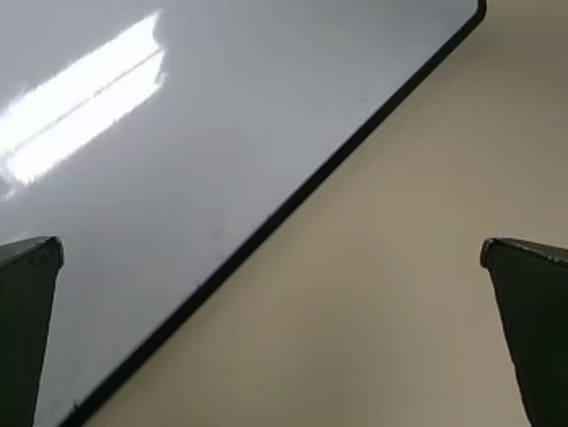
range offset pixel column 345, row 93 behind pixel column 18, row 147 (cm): 6.6
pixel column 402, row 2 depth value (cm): 25.3
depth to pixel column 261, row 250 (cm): 20.5
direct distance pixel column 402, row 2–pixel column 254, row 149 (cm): 9.7
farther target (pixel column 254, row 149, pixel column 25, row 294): pixel column 254, row 149
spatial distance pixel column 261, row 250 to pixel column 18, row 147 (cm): 8.1
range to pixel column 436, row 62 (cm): 25.6
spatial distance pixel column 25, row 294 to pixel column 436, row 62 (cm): 20.8
